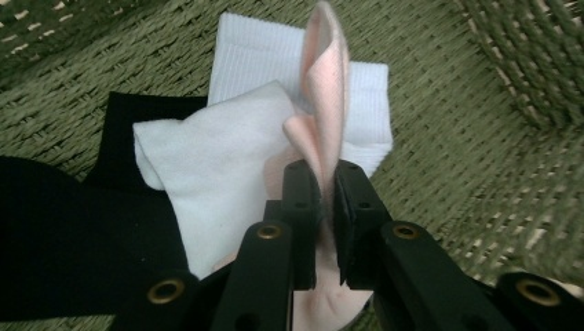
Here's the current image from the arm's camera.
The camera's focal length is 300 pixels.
How far does the black cloth at (x=70, y=228) lie from the point of view of this shot? That's 5.7 inches.
How far does point (x=248, y=207) lie from the point of view of this shot? That's 6.1 inches.
How far does the pink sock at (x=324, y=104) lie from the point of view of this shot? That's 3.7 inches.
How far does point (x=471, y=141) lie from the point of view of this shot? That's 9.4 inches.
How far does the white sock at (x=222, y=166) lie from the point of view of this shot? That's 6.2 inches.
How far does point (x=446, y=225) lie from the point of view of this shot? That's 8.8 inches.
Give the depth of point (x=79, y=113) relative to the camera. The depth is 6.5 inches.
Which is closer: point (x=541, y=268), point (x=328, y=199)? Point (x=328, y=199) is nearer.
